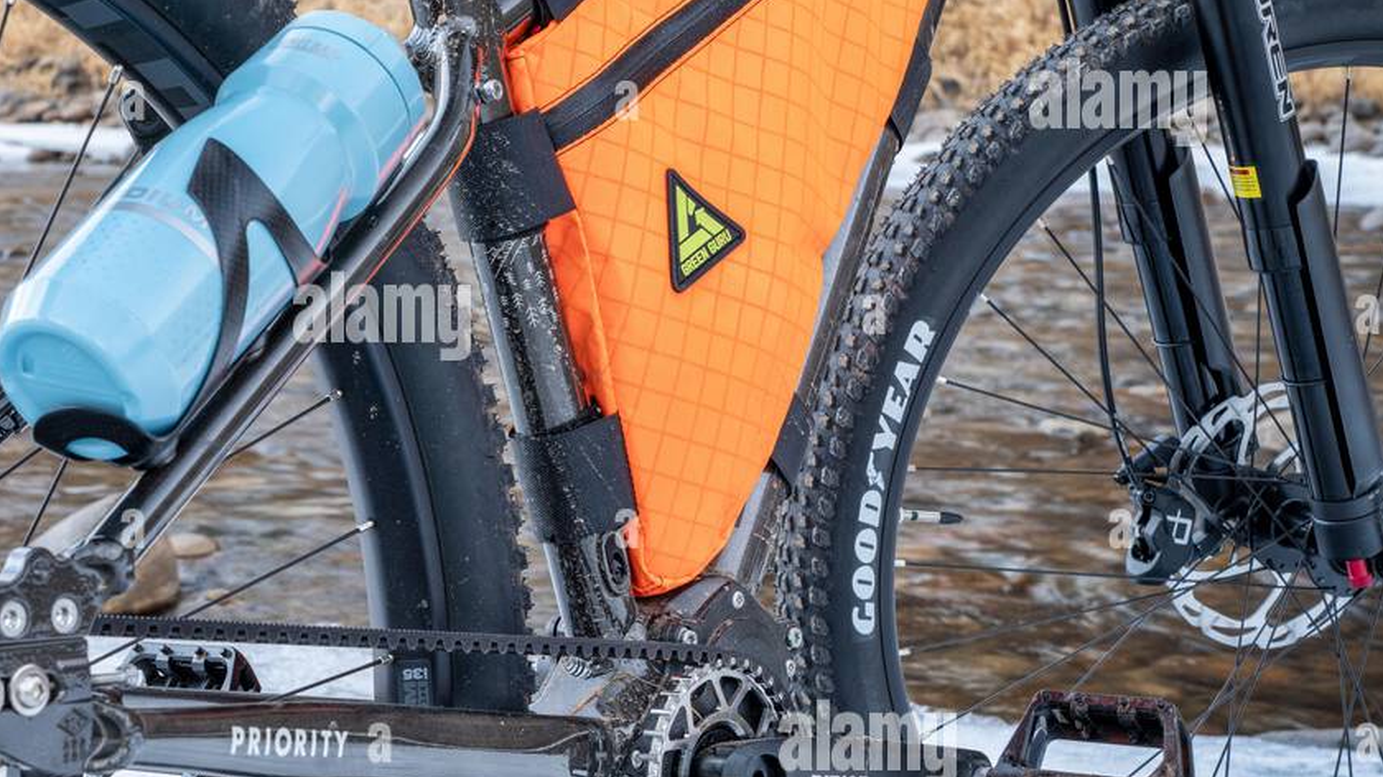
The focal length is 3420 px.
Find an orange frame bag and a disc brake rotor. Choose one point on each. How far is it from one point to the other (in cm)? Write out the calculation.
Orange frame bag: at (751, 112), depth ~ 184.2 cm
Disc brake rotor: at (1247, 560), depth ~ 207.1 cm
Gap across the image ~ 41.1 cm
Depth gap = 207.1 - 184.2 = 22.9 cm
Straight-line distance = sqrt(gap across the image**2 + depth gap**2) = sqrt(41.1**2 + 22.9**2) = 47.0 cm
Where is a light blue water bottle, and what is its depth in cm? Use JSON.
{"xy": [204, 236], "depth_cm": 156.9}
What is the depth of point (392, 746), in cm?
170.7
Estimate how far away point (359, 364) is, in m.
1.759
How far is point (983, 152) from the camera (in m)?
1.896
